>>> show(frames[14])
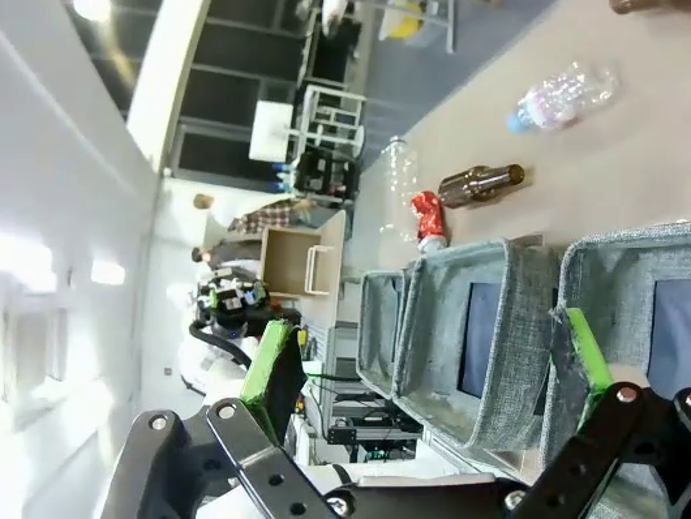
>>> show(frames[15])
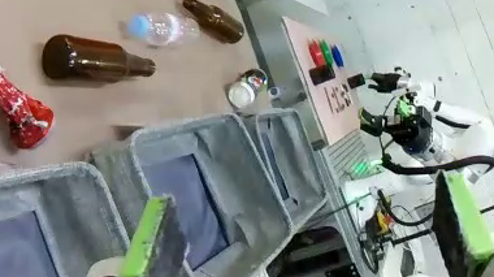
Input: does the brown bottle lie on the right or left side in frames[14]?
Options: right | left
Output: right
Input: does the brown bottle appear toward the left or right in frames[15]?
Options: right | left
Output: left
